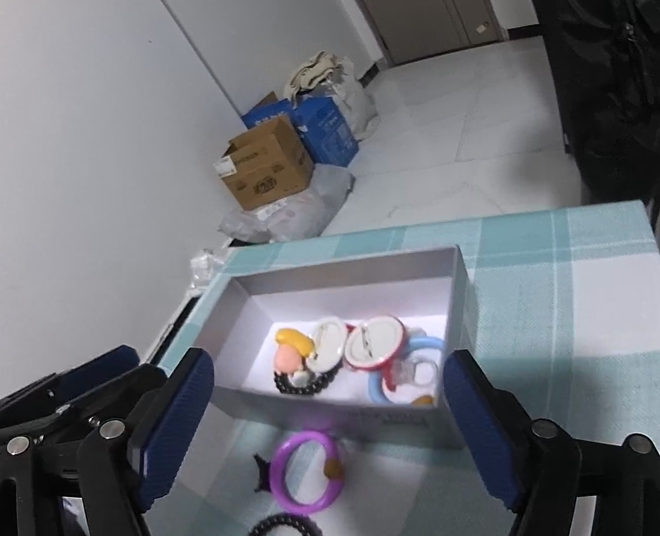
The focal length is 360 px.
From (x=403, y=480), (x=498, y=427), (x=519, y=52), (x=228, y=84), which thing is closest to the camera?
(x=498, y=427)

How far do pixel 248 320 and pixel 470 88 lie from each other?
164.0cm

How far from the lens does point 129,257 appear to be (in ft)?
3.210

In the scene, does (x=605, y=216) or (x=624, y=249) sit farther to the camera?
(x=605, y=216)

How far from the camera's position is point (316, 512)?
6.88 inches

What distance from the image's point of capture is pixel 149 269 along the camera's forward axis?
103.6 cm

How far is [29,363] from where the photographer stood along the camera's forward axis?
0.703 meters

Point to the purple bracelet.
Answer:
[307,470]

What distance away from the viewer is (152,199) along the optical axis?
40.81 inches

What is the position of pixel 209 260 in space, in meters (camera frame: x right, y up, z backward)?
(-0.383, 0.024, -1.115)

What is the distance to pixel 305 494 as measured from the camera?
0.191 m

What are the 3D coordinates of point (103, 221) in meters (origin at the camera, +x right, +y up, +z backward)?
(-0.659, 0.132, -0.907)

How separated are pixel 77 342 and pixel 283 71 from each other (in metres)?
1.414

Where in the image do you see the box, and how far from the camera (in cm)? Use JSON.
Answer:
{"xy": [256, 313], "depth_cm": 30.3}

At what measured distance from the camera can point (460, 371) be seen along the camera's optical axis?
0.097 meters

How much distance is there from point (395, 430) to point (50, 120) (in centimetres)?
111.2

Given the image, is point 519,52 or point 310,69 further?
point 519,52

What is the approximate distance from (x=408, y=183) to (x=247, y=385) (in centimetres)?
100.9

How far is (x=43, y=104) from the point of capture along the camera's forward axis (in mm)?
708
